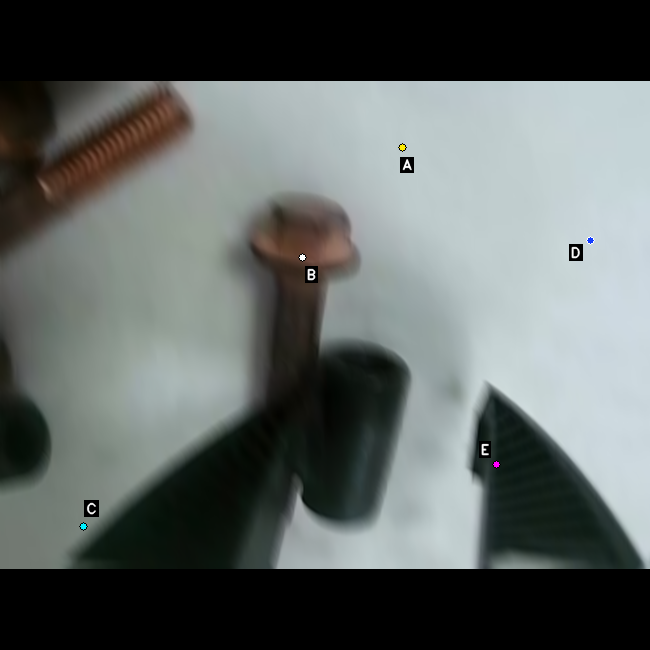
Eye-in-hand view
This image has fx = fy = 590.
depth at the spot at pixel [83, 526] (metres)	0.17
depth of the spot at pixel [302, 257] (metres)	0.12
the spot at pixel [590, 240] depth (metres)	0.13
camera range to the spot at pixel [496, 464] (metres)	0.10
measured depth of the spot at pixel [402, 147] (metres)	0.12
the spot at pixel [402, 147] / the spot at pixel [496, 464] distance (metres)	0.07
